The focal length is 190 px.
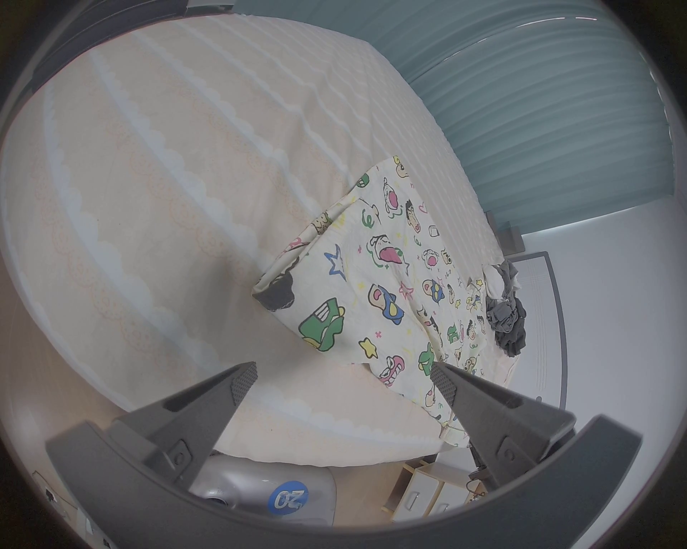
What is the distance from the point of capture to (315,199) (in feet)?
0.571

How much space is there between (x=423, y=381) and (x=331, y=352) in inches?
6.69

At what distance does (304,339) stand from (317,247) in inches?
2.65

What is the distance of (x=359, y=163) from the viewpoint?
0.231 m

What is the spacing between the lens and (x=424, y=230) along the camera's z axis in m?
0.322

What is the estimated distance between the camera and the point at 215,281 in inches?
4.24

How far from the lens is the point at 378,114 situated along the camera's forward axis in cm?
32.5

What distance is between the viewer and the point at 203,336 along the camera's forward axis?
9.8 centimetres

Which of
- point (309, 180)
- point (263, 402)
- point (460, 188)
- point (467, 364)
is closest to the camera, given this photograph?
point (263, 402)

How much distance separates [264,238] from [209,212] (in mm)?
45

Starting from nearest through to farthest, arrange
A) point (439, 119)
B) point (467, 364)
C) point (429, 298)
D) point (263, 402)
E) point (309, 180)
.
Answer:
point (263, 402), point (309, 180), point (429, 298), point (467, 364), point (439, 119)

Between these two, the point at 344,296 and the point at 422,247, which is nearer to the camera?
the point at 344,296

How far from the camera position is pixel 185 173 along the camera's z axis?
0.329 feet

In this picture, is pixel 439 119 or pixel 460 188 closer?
pixel 460 188

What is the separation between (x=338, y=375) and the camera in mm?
155

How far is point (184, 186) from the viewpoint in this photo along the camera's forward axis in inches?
3.93

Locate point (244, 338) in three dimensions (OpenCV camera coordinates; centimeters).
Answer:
(-6.8, 4.3, 11.4)

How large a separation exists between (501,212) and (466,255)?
1468 mm

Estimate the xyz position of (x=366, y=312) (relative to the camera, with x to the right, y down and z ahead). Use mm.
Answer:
(21, 35, 169)

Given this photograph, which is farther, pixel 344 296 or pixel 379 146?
pixel 379 146

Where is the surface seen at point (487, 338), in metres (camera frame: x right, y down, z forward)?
(0.572, 0.254, 0.597)

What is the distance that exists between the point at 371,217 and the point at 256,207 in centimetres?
10.3

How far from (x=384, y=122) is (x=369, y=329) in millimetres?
426
